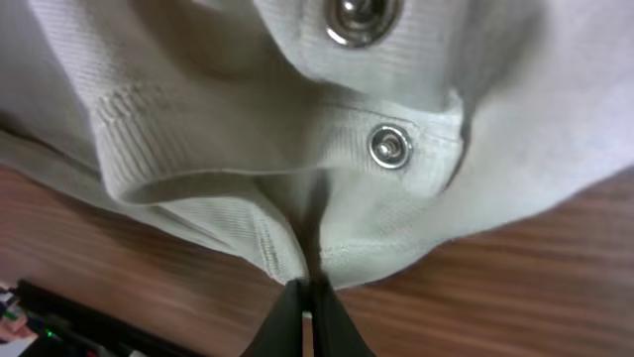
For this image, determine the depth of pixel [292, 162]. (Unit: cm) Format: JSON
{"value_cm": 7.6}
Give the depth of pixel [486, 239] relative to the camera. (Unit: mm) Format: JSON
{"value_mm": 77}
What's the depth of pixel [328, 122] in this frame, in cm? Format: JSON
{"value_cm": 6.9}
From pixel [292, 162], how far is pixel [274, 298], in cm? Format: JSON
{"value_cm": 9.3}
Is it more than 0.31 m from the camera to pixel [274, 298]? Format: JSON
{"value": false}
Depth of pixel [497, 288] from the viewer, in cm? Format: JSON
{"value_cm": 8.6}
